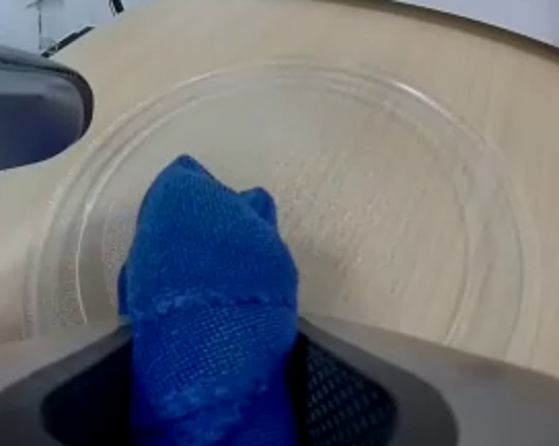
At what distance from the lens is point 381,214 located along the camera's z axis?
0.148 meters

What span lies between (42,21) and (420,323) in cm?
276.5

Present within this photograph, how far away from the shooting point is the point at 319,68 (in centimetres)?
21.3

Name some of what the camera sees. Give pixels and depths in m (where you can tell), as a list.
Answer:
- bunched blue cloth (204, 288): 0.081 m
- glass plate (440, 196)

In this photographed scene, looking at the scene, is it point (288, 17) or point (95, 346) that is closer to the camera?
point (95, 346)

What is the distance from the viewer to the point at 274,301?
0.289 feet

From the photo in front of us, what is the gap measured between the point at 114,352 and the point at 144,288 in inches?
0.77

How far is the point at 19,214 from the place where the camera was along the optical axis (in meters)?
0.162

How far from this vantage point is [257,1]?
0.298m

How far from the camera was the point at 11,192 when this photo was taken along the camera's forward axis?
173mm

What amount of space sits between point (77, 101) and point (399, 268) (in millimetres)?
137

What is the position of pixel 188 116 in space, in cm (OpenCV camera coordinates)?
(-6.1, -7.2, 19.5)

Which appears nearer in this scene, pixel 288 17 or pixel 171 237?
pixel 171 237

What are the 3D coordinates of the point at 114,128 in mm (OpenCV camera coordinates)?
(-118, -66, 196)

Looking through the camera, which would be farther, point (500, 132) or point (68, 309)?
point (500, 132)

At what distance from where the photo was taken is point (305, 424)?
9.1 cm

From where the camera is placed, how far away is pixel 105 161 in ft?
0.584
